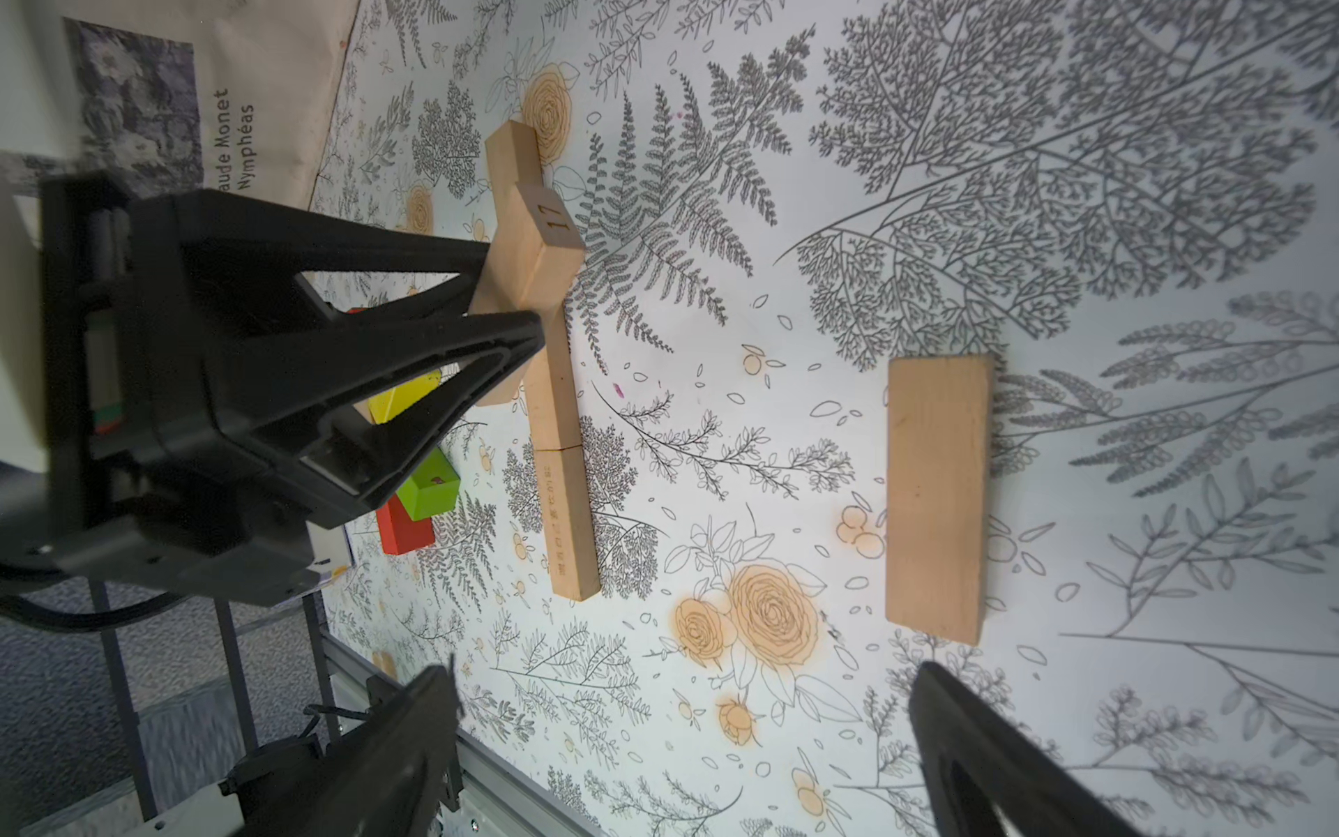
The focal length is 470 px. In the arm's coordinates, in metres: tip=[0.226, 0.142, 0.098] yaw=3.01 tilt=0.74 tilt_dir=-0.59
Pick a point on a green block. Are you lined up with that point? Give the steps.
Green block: pixel (429, 489)
Spot straight below the gripper: (842, 542)
Offset right in the image ≈ -0.279 m
Offset up in the image ≈ -0.033 m (measured parallel to the ground, though from here the point appears above the landing spot)
Image right, in the arm's axes = (cos(yaw), sin(yaw)) = (cos(3.01), sin(3.01)) = (-0.991, 0.131)
Image up, in the arm's axes = (-sin(yaw), cos(yaw)) = (-0.131, -0.991)
Move = offset right * image right + offset up * image up = -0.279 * (-0.991, 0.131) + (-0.033) * (-0.131, -0.991) = (0.281, -0.004) m
New position = tip + move = (0.226, 0.142) + (0.281, -0.004) = (0.507, 0.138) m
Distance to move = sqrt(0.281^2 + (-0.004)^2) = 0.281 m
Lined up (within 0.02 m)? 0.281 >= 0.02, so no
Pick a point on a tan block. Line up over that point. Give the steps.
Tan block: pixel (560, 466)
Spot straight below the gripper: (842, 542)
Offset right in the image ≈ -0.138 m
Offset up in the image ≈ 0.006 m
Image right, in the arm's axes = (cos(yaw), sin(yaw)) = (cos(3.01), sin(3.01)) = (-0.991, 0.131)
Image up, in the arm's axes = (-sin(yaw), cos(yaw)) = (-0.131, -0.991)
Move = offset right * image right + offset up * image up = -0.138 * (-0.991, 0.131) + 0.006 * (-0.131, -0.991) = (0.136, -0.024) m
New position = tip + move = (0.226, 0.142) + (0.136, -0.024) = (0.362, 0.118) m
Distance to move = sqrt(0.136^2 + (-0.024)^2) = 0.138 m
Lined up before the move (within 0.02 m)? 0.138 >= 0.02, so no
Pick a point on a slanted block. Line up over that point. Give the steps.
Slanted block: pixel (406, 536)
Spot straight below the gripper: (842, 542)
Offset right in the image ≈ -0.328 m
Offset up in the image ≈ -0.077 m
Image right, in the arm's axes = (cos(yaw), sin(yaw)) = (cos(3.01), sin(3.01)) = (-0.991, 0.131)
Image up, in the arm's axes = (-sin(yaw), cos(yaw)) = (-0.131, -0.991)
Move = offset right * image right + offset up * image up = -0.328 * (-0.991, 0.131) + (-0.077) * (-0.131, -0.991) = (0.335, 0.033) m
New position = tip + move = (0.226, 0.142) + (0.335, 0.033) = (0.561, 0.175) m
Distance to move = sqrt(0.335^2 + 0.033^2) = 0.337 m
Lined up before the move (within 0.02 m)? 0.337 >= 0.02, so no
